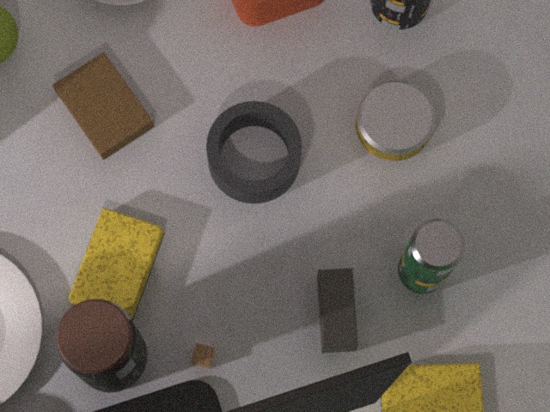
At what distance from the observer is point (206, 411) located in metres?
1.332

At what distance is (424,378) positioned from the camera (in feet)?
4.315

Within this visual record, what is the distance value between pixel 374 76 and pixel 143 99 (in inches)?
10.24

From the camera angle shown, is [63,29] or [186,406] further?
[63,29]

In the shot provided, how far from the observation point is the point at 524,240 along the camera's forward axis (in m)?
1.391

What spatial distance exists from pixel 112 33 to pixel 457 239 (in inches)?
18.50

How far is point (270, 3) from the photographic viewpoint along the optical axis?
4.589 feet

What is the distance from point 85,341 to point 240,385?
0.694 feet

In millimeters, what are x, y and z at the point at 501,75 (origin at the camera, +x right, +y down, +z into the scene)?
(255, -146, 1438)

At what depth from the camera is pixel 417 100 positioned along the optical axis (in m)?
1.393

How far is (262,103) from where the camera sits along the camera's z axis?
1376mm

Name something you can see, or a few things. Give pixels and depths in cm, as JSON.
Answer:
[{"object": "box", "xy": [103, 106], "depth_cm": 140.0}]

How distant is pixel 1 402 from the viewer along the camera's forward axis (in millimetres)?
1324

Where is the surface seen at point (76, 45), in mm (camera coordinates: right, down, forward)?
(-223, -181, 1442)

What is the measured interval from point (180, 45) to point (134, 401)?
1.318 ft

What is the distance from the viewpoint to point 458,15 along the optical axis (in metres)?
1.455
